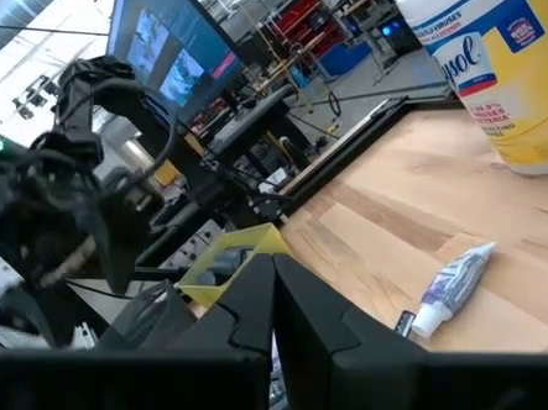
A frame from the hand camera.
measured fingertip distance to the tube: 277 mm
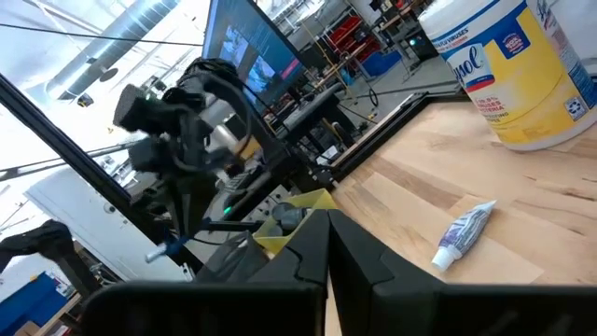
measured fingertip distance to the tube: 277 mm
